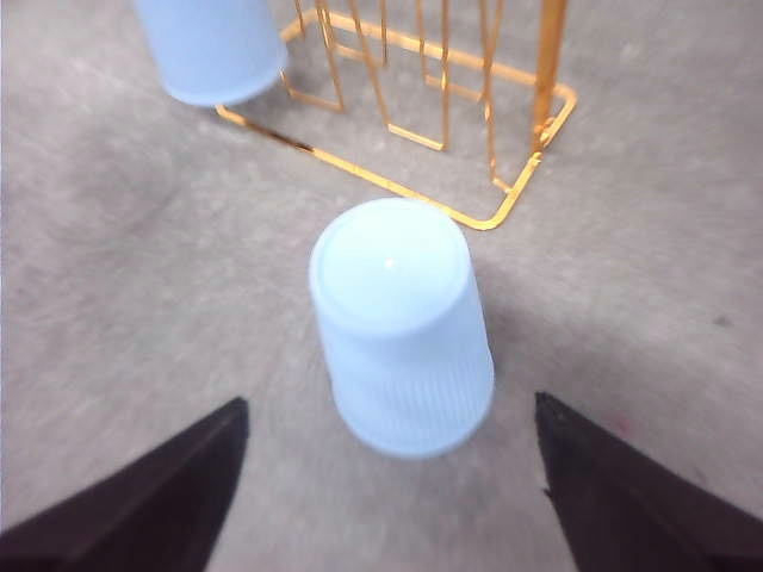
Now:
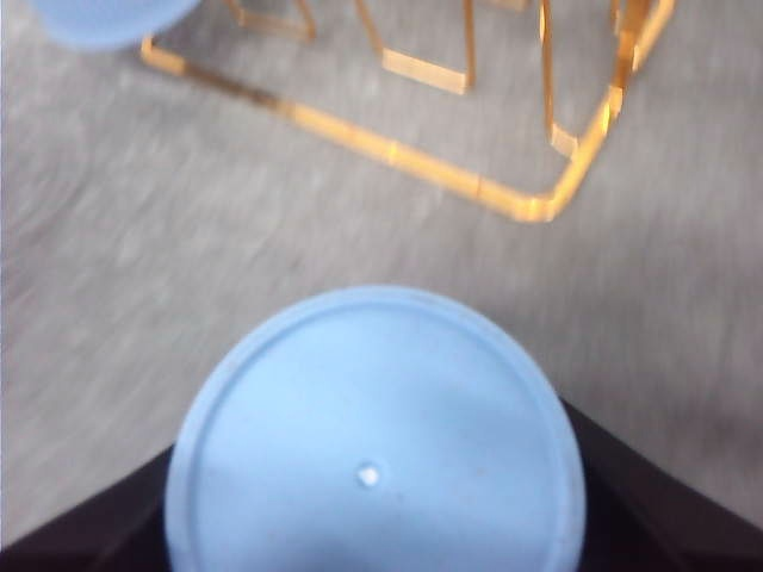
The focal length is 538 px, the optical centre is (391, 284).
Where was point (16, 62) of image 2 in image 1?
[116, 109]
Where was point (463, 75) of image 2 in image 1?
[439, 143]
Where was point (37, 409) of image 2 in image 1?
[135, 340]
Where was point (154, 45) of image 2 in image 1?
[226, 107]
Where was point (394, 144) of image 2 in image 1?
[393, 182]
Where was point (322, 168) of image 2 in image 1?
[343, 194]
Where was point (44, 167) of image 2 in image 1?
[141, 183]
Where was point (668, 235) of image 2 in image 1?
[561, 245]
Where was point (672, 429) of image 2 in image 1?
[558, 354]
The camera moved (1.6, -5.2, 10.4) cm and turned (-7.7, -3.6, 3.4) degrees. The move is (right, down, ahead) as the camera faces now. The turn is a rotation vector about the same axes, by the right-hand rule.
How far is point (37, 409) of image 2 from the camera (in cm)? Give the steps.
Same point in image 1: (135, 340)
Lens distortion: small
With the camera's turn undone = (135, 340) rotated by (7.7, 3.6, -3.4) degrees = (178, 281)
Disparity in x = 178 - 37 = 141 px
Pixels from centre = 178 - 391 = -213 px
Depth = (focal length * move right - pixels from centre * move ahead) / disparity = (538 * 1.6 - (-213) * 10.4) / 141 = (860.8 - (-2215.2)) / 141 = 3076 / 141 = 21.8 cm
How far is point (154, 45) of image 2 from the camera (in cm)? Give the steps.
Same point in image 1: (226, 107)
Lens distortion: small
With the camera's turn undone = (226, 107) rotated by (7.7, 3.6, -3.4) degrees = (242, 37)
Disparity in x = 242 - 154 = 88 px
Pixels from centre = 242 - 391 = -149 px
Depth = (focal length * move right - pixels from centre * move ahead) / disparity = (538 * 1.6 - (-149) * 10.4) / 88 = (860.8 - (-1549.6)) / 88 = 2410.4 / 88 = 27.4 cm
